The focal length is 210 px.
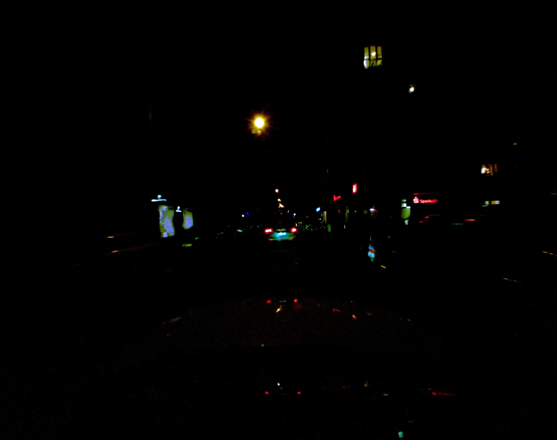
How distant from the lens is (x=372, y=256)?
5.25 meters

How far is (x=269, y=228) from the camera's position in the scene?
38.7 ft

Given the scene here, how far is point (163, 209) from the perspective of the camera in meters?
17.3

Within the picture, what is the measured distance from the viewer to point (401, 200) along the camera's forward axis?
25060 mm

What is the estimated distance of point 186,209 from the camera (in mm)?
20736

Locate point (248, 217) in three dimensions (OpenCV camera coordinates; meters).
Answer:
(-8.56, -0.39, 51.89)

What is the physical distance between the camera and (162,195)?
14.4 m

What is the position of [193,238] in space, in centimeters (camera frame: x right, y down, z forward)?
(-496, 107, 1168)

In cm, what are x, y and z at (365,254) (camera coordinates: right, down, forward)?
(211, 90, 527)

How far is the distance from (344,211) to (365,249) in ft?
85.3

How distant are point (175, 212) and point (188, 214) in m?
3.41

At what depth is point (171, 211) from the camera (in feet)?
57.1

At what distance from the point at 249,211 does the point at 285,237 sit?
4471cm

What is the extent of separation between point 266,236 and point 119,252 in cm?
708

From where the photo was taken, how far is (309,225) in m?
26.3

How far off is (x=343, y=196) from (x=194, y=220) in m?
16.6

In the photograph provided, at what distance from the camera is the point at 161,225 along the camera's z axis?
1720 centimetres
